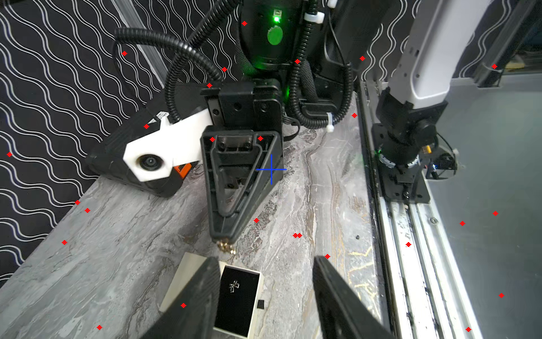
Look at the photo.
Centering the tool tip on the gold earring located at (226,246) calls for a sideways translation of 1.0 inches left.
